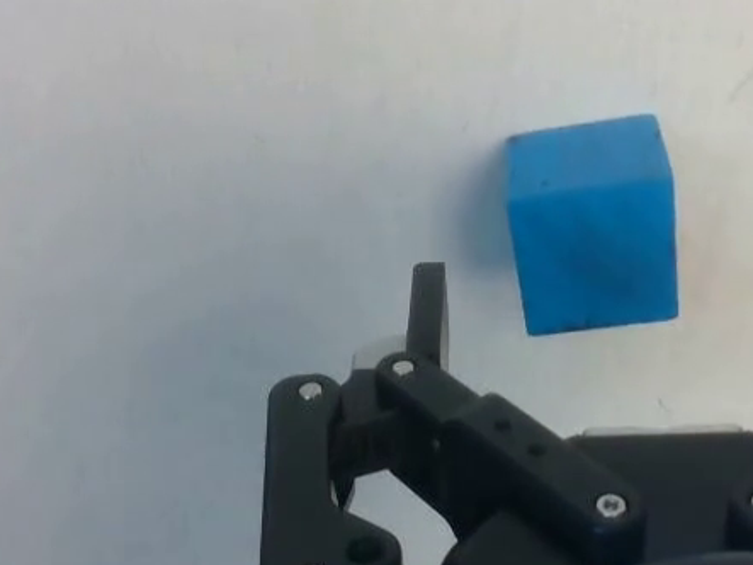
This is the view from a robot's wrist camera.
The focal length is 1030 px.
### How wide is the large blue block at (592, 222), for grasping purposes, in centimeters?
4.9cm.

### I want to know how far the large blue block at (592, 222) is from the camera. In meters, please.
0.310m.

